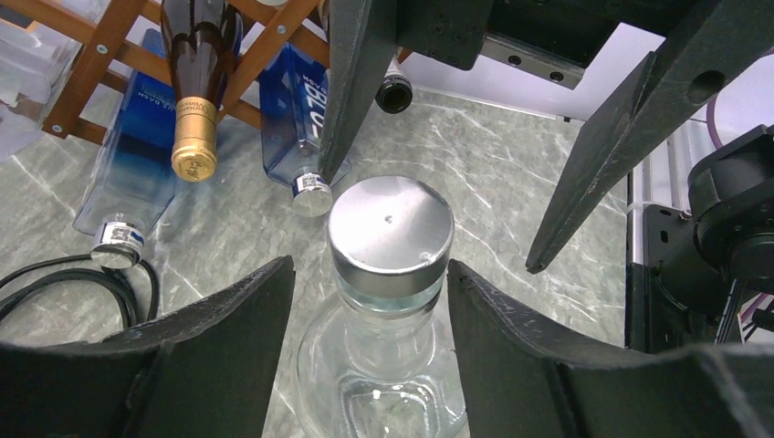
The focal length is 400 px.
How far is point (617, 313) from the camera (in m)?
0.346
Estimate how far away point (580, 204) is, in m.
0.137
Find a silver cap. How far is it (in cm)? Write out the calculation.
Position in the image: (391, 221)
Endpoints: (329, 237), (452, 237)
Size in pixels = 452 - 329 = 123 px
Actual size ≈ 3.1 cm
Distance from the camera = focal length * actual size / size in pixels = 400 * 3.1 / 123 = 10.1 cm
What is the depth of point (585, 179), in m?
0.135
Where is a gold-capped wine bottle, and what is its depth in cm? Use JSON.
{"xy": [200, 22], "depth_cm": 35.3}
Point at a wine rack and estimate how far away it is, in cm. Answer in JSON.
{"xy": [100, 36], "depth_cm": 33.0}
